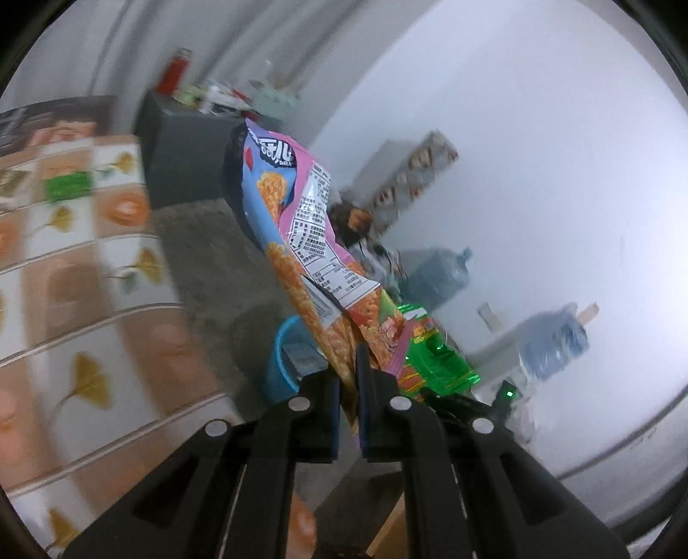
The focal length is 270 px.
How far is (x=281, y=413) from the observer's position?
0.246ft

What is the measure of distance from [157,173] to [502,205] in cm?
159.0

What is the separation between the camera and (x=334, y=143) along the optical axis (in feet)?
3.782

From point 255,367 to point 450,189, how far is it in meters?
1.302

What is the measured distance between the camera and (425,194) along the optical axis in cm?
139.3

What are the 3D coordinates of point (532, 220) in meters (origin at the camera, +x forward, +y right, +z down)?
(1.137, 1.033, -0.380)

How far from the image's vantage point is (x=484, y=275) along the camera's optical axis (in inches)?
53.66

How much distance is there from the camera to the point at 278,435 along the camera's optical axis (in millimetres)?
65

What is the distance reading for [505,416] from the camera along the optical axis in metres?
0.284

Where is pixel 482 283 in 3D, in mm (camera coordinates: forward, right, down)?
(1382, 805, -40)

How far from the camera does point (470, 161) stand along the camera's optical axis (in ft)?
3.975

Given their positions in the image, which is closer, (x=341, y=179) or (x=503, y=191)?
(x=503, y=191)

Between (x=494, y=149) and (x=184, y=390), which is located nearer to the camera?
(x=184, y=390)

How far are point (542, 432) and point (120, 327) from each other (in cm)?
210.8

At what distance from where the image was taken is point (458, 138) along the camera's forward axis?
1.197 meters

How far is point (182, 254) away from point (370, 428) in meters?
0.901

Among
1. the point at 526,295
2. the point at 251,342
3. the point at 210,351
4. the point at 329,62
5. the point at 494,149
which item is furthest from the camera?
the point at 526,295
